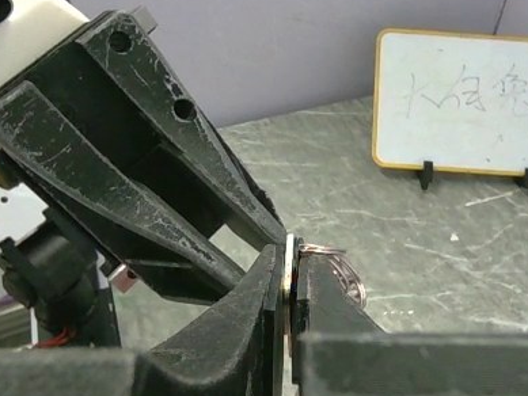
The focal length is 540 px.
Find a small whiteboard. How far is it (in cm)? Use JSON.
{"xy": [466, 102], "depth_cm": 78.3}
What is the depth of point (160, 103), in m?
0.196
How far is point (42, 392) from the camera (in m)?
0.033
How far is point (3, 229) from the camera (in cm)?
48.2
